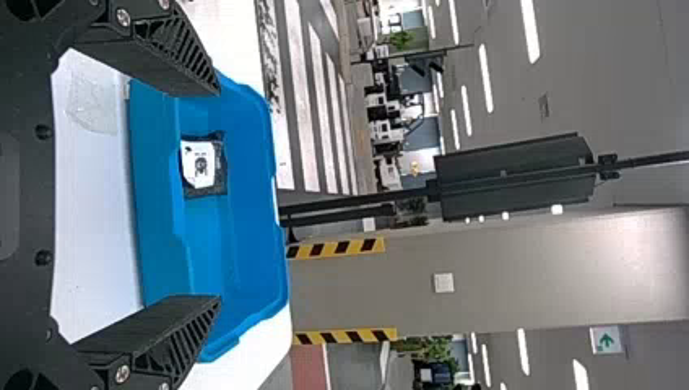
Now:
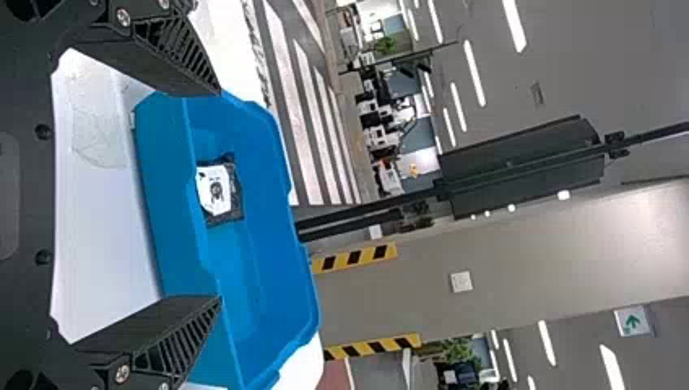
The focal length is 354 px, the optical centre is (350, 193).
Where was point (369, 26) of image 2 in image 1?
[387, 19]
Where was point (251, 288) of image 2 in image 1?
[226, 261]
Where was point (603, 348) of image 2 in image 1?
[576, 363]
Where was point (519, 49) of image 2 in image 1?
[532, 59]
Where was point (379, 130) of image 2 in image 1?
[384, 125]
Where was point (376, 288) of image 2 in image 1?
[360, 279]
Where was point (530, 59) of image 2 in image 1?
[542, 71]
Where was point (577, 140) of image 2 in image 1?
[571, 157]
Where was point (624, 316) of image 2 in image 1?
[599, 334]
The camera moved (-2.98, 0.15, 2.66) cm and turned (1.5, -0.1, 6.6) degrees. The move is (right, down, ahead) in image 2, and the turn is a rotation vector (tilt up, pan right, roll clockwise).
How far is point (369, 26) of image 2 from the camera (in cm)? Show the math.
In image 1: (387, 19)
Lens distortion: small
With the camera's turn undone = (387, 19) rotated by (-1.5, 0.1, -6.6) degrees = (368, 27)
Disparity in x = 368 - 369 = -1 px, too small to triangulate
Depth by eye ≈ 830.7 cm
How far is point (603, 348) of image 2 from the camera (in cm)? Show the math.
In image 1: (576, 363)
Lens distortion: small
With the camera's turn undone = (576, 363) rotated by (-1.5, 0.1, -6.6) degrees = (598, 347)
Disparity in x = 598 - 603 = -5 px, too small to triangulate
Depth by eye ≈ 396.4 cm
